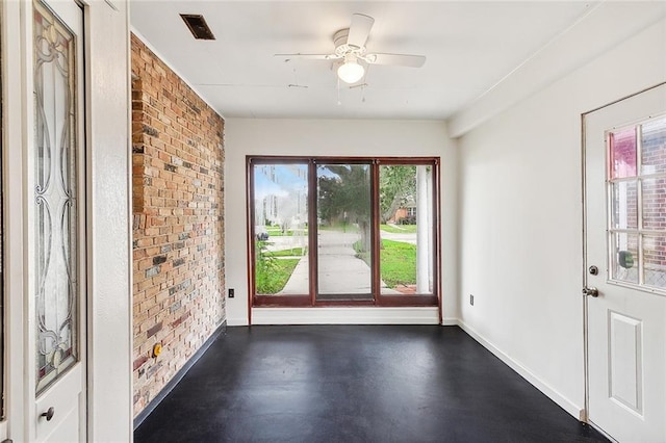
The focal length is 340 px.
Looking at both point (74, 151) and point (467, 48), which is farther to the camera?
point (467, 48)

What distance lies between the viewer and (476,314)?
3812 mm

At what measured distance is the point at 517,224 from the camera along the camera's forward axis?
9.82ft

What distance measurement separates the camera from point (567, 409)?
7.81ft

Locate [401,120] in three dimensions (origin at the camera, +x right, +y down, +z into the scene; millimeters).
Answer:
(853, -1270, 4211)

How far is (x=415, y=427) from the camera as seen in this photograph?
2.22 metres

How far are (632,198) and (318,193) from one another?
308 centimetres

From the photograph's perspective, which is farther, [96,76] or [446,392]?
[446,392]

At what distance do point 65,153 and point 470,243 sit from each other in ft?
12.4

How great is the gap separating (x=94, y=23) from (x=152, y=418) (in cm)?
240

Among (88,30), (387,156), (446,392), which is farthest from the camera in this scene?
(387,156)

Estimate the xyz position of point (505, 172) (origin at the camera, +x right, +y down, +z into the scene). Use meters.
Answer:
(1.63, -0.47, 3.18)

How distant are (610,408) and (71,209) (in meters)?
3.00

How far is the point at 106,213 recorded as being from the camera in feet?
4.29

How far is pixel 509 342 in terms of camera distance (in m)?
3.13

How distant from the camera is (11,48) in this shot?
2.89 feet

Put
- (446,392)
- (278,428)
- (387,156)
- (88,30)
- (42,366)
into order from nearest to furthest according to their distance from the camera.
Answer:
(42,366) → (88,30) → (278,428) → (446,392) → (387,156)

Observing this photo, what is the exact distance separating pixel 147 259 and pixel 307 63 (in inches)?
74.4

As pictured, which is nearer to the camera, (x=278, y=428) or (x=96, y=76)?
(x=96, y=76)

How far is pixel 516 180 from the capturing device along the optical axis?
3.00m

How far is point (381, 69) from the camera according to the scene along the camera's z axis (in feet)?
8.99

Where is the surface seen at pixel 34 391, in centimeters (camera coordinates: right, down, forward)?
(-84, 48, 95)

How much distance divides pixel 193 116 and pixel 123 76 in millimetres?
1835
